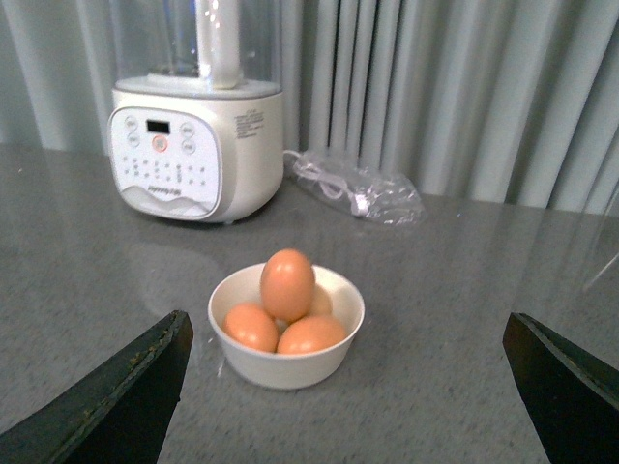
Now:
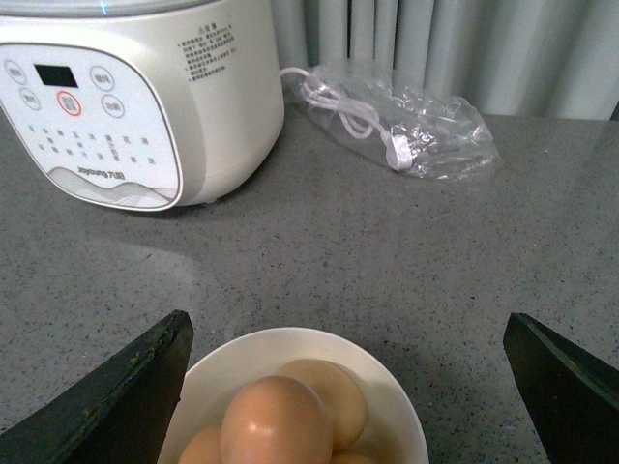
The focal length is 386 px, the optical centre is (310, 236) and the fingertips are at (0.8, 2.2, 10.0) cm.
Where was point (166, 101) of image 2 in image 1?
[222, 147]
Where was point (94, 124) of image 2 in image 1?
[171, 157]
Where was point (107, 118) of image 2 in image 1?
[182, 154]
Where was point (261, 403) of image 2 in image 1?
[284, 257]
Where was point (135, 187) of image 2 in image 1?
[186, 201]
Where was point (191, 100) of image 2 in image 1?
[235, 149]
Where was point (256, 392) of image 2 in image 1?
[282, 254]
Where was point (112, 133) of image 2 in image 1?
[182, 163]
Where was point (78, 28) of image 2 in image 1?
[182, 102]
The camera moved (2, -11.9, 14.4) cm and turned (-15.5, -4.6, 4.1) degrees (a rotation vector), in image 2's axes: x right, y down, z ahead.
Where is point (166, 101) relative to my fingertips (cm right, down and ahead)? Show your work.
Match in image 1: (222, 147)
Lens distortion: small
With the camera's turn undone = (222, 147) rotated by (15.5, 4.6, -4.1) degrees = (236, 36)
Parallax in x = 236 − 166 = 70 px
Pixels from centre = 236 − 310 = -74 px
Depth = (focal length × move right − pixels from centre × move ahead) / parallax = (386 × 2 − (-74) × 14.4) / 70 = (772 − (-1065.6)) / 70 = 1837.6 / 70 = 26.3 cm
Right of the camera = (x − centre x) × depth / focal length = (166 − 310) × 26.3 / 386 = -9.8 cm
Down from the camera = (y − centre y) × depth / focal length = (101 − 236) × 26.3 / 386 = -9.2 cm
From the fingertips = (right, down, depth) − fingertips = (-9.8, -9.2, 26.3) − (0.8, 2.2, 10.0) = (-10.6, -11.4, 16.3) cm
If I closed now, would that point be between the fingertips? no
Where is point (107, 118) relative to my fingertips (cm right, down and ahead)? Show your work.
Match in image 1: (182, 154)
Lens distortion: small
With the camera's turn undone = (182, 154) rotated by (15.5, 4.6, -4.1) degrees = (195, 48)
Parallax in x = 195 − 107 = 88 px
Pixels from centre = 195 − 310 = -115 px
Depth = (focal length × move right − pixels from centre × move ahead) / parallax = (386 × 2 − (-115) × 14.4) / 88 = (772 − (-1656)) / 88 = 2428 / 88 = 27.6 cm
Right of the camera ≈ -14.6 cm
Down from the camera ≈ -8.6 cm
From the fingertips = (right, down, depth) − fingertips = (-14.6, -8.6, 27.6) − (0.8, 2.2, 10.0) = (-15.4, -10.8, 17.6) cm
If I closed now, would that point be between the fingertips? no
